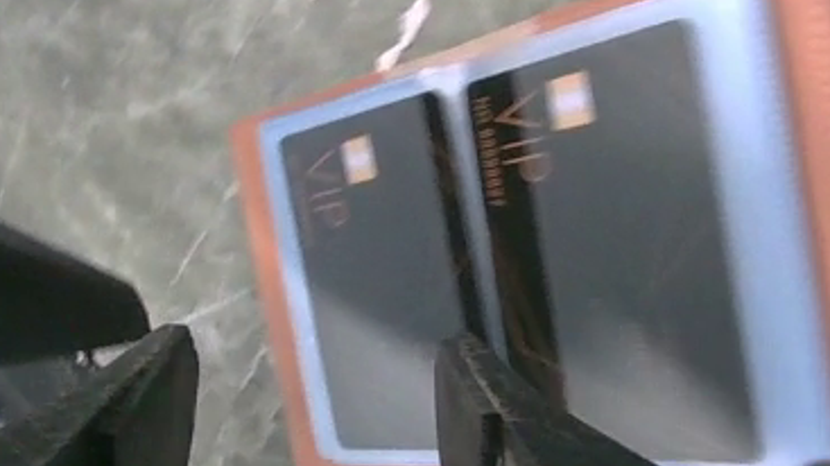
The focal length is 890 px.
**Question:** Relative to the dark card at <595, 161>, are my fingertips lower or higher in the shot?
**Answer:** lower

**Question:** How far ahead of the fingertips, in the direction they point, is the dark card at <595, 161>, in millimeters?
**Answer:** 51

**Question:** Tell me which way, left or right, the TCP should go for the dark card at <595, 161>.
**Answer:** right

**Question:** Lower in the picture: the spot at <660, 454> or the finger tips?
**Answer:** the spot at <660, 454>

